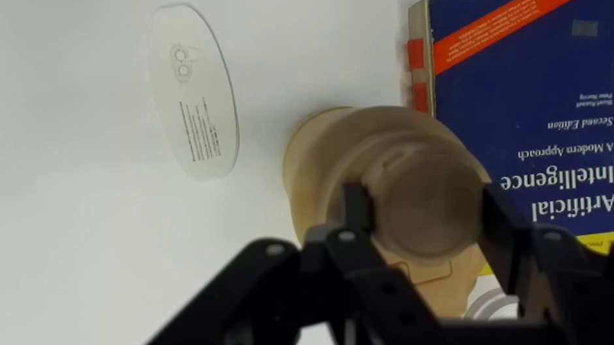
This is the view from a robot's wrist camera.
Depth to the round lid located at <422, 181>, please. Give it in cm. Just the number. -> 15.9
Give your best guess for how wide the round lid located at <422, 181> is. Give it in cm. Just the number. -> 3.8
